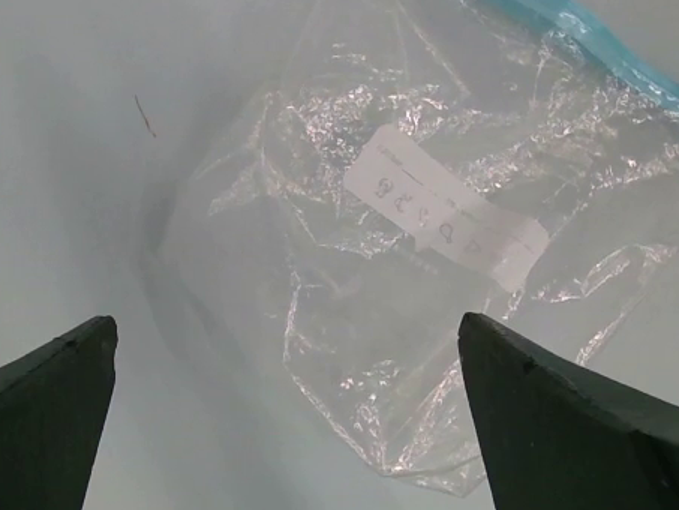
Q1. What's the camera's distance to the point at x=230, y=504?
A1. 0.358 meters

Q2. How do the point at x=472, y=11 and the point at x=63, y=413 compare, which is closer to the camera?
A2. the point at x=63, y=413

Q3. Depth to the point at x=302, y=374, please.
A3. 0.352 meters

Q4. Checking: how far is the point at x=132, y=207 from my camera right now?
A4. 0.331 meters

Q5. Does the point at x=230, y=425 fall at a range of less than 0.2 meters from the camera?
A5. no

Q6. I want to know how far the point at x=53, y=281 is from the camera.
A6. 0.331 meters

